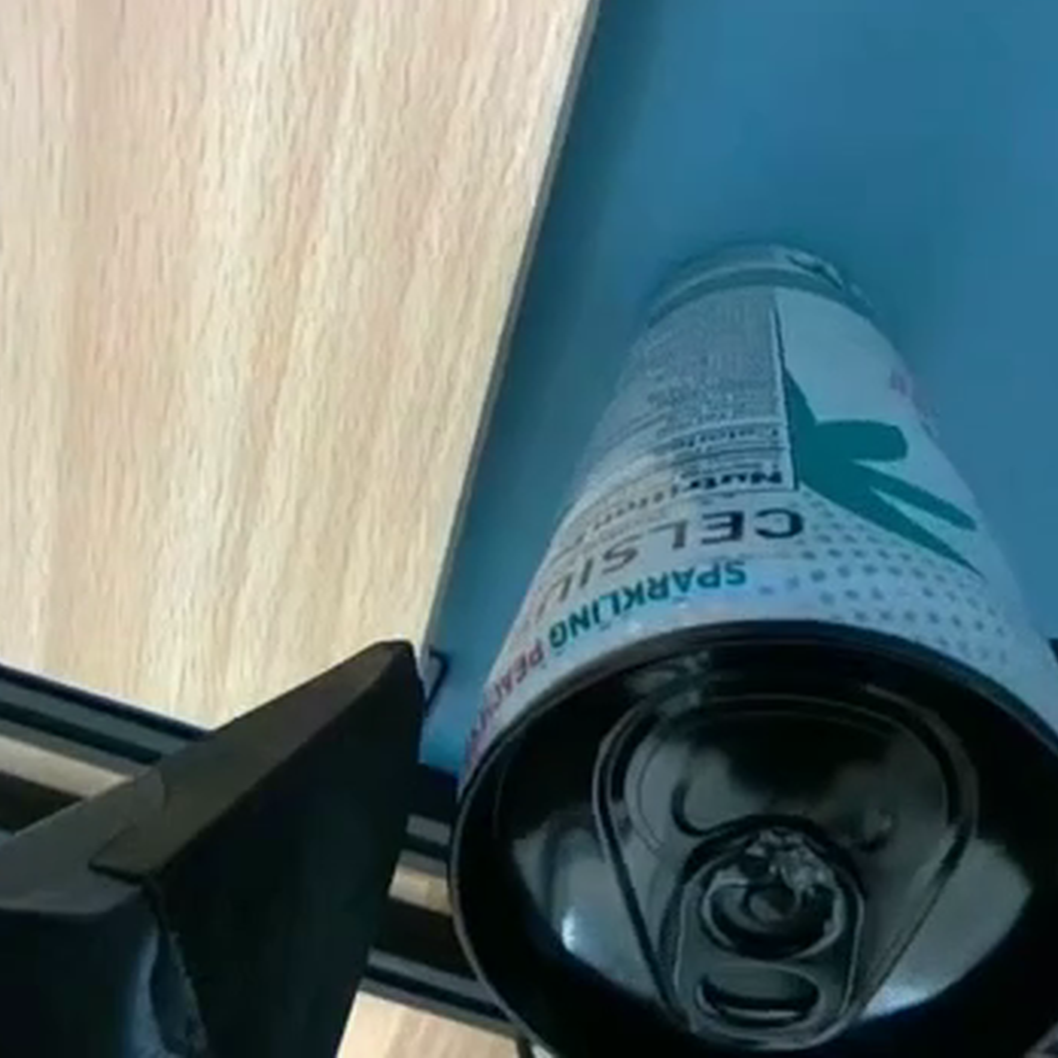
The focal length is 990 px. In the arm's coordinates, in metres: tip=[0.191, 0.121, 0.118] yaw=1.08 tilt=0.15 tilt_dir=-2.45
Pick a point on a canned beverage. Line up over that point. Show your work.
Canned beverage: at (782, 831)
Where the gripper would land: (723, 693)
Error right in the picture ≈ 0.006 m
Error up in the picture ≈ 0.006 m, after correcting for the viewing angle (in raw pixels, the point is below the landing spot)
Picture right, in the arm's axes = (cos(yaw), sin(yaw)) = (cos(1.08), sin(1.08)) = (0.471, 0.882)
Picture up, in the arm's axes = (-sin(yaw), cos(yaw)) = (-0.882, 0.471)
Move = error right · picture right + error up · picture up = 0.006 · (0.471, 0.882) + 0.006 · (-0.882, 0.471) = (-0.002, 0.008) m
Target = tip + move = (0.191, 0.121) + (-0.002, 0.008) = (0.189, 0.129) m
Distance to move = √((-0.002)² + 0.008²) = 0.008 m
Lined up before the move (within 0.02 m)? 0.008 < 0.02, so yes
